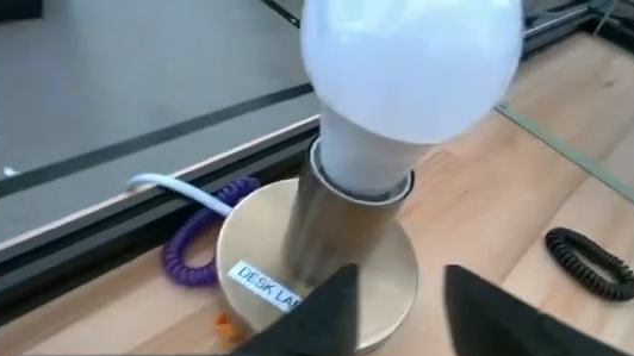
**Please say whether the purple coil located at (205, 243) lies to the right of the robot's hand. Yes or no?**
No.

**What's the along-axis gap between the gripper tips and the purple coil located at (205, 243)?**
8.4 centimeters.

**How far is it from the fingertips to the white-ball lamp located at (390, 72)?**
5.7 centimeters.

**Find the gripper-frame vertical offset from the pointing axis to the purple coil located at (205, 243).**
Down 2.4 centimeters.

